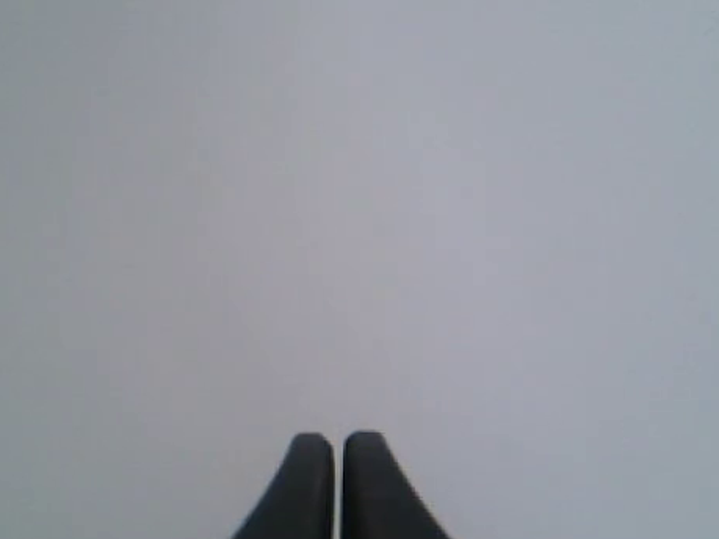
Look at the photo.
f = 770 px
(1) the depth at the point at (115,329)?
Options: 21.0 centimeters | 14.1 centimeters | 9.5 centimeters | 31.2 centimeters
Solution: 31.2 centimeters
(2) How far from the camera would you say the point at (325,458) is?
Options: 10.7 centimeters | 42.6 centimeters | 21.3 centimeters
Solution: 10.7 centimeters
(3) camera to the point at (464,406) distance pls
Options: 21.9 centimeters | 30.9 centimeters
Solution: 30.9 centimeters
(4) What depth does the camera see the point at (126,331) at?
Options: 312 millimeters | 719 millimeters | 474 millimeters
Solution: 312 millimeters
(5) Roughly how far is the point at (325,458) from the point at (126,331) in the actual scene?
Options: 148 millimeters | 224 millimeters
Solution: 224 millimeters
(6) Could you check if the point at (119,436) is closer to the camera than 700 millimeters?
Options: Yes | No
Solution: Yes
